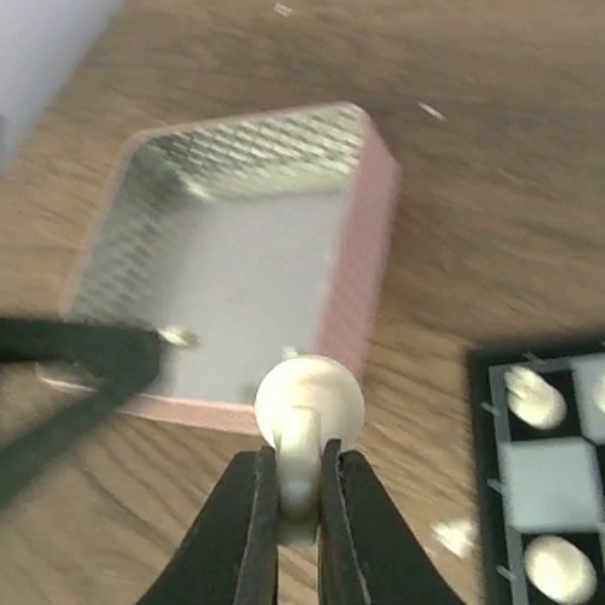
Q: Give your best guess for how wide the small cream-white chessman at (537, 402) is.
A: 1.8 centimeters
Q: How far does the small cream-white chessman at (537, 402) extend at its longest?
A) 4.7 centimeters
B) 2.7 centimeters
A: B) 2.7 centimeters
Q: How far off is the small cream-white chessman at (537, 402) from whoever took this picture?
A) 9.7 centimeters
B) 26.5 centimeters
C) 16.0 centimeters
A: B) 26.5 centimeters
